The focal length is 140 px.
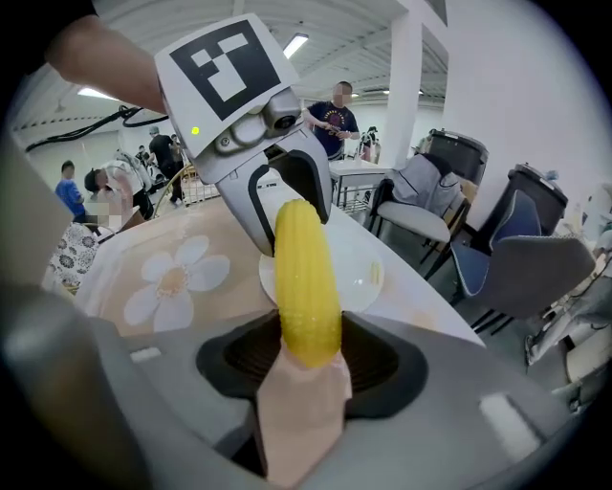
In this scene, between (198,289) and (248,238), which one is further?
(248,238)

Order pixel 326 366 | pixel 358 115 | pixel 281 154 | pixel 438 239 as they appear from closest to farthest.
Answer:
1. pixel 326 366
2. pixel 281 154
3. pixel 438 239
4. pixel 358 115

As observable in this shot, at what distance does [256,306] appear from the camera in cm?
13.8

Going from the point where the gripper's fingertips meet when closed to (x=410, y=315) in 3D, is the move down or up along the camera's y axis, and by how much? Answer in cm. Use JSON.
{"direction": "down", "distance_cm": 2.7}

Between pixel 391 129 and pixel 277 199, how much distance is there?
1586mm

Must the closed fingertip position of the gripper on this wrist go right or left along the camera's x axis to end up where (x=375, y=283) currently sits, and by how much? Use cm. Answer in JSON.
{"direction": "right", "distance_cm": 8.3}

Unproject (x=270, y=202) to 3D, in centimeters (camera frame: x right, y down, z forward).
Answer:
(-9.4, -9.1, 32.7)

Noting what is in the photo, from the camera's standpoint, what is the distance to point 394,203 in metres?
0.825

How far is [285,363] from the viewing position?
0.321 feet

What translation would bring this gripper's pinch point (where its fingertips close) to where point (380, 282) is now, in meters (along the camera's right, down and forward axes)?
(0.089, -0.004, 0.046)

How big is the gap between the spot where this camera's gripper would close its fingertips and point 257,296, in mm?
65

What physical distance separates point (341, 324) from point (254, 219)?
0.116 m

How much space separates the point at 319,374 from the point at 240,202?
0.157 meters

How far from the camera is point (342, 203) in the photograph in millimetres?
1565

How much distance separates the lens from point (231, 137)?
89 millimetres

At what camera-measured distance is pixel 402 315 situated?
0.416 feet

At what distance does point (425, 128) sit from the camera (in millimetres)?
2798

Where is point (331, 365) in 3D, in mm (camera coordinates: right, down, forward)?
(18, 102, 96)

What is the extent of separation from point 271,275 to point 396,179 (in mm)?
936

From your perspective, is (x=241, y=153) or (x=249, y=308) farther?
(x=249, y=308)

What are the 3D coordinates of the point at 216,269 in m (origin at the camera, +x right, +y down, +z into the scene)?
(-0.124, 0.038, 0.170)

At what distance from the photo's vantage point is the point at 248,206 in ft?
0.384

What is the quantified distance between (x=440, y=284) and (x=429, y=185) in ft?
2.400

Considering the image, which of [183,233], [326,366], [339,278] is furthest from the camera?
[183,233]

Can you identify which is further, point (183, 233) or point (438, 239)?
point (438, 239)

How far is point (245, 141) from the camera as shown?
0.306 ft

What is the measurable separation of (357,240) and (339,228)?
0.041 metres
